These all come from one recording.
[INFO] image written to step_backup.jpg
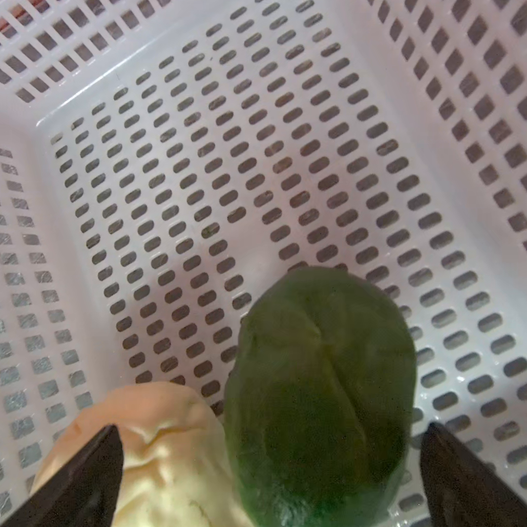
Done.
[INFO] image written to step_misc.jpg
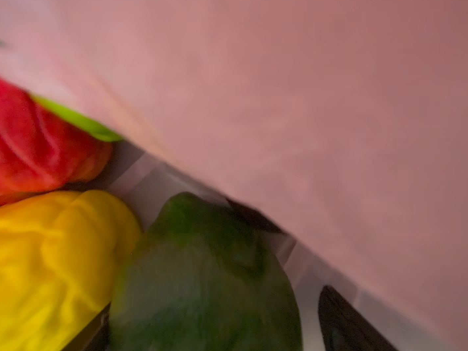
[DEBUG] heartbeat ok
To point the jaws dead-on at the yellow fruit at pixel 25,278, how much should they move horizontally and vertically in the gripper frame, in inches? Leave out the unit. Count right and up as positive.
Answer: -3, 1
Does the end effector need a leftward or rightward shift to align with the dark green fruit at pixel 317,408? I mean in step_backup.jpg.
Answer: right
